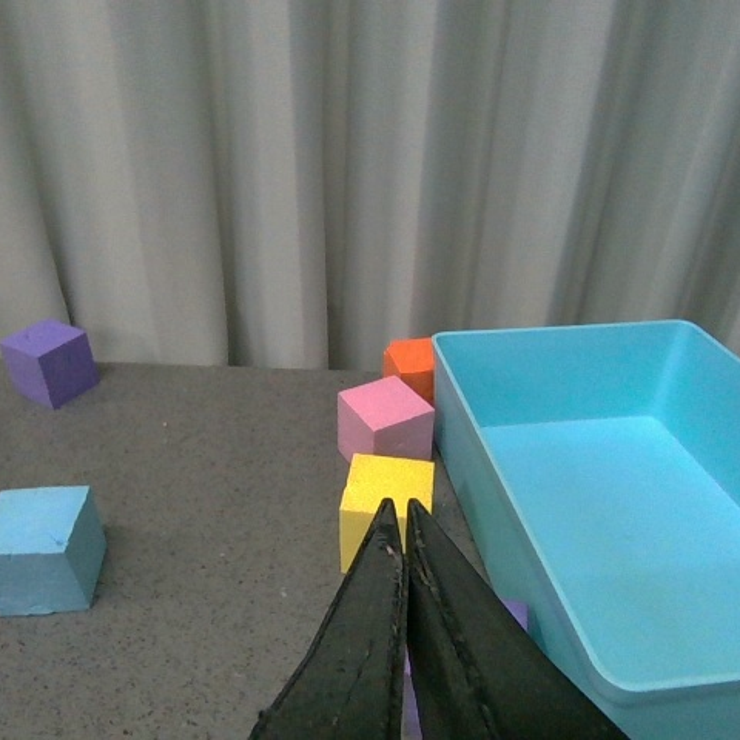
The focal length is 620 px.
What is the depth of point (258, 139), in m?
0.563
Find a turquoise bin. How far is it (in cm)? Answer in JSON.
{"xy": [639, 481], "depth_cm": 50.9}
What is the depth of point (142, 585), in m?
0.425
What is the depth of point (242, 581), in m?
0.426
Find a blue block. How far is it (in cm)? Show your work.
Position in the image: (40, 548)
Endpoints: (36, 489), (42, 614)
Span in the image = sqrt((42 - 36)**2 + (614 - 489)**2) = 125 px
True span ~ 8.1 cm
Depth = focal length * true span / span in the image = 620 * 8.1 / 125 = 40.2 cm
